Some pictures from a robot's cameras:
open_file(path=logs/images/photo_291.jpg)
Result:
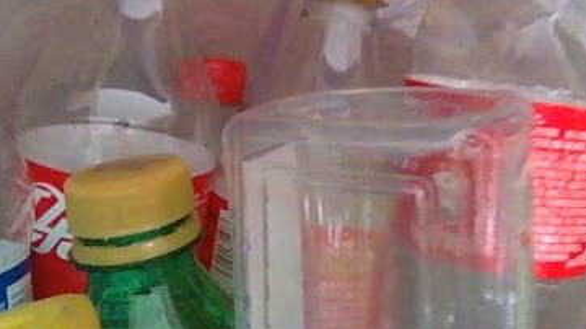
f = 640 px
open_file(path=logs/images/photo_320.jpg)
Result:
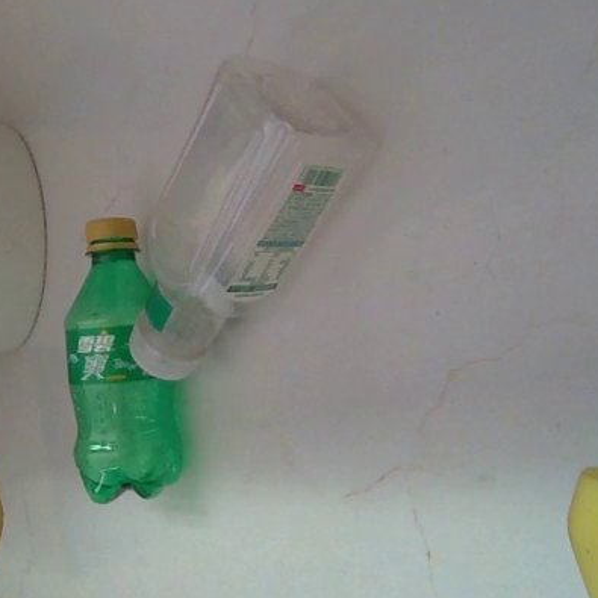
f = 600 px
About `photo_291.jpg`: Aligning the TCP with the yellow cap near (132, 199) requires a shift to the left.
